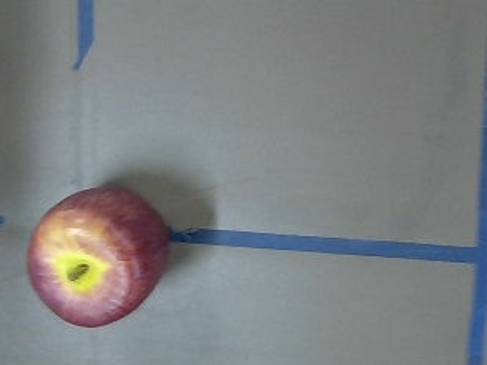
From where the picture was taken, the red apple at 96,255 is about 15.5 in away.
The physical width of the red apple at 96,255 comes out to 3.1 in.
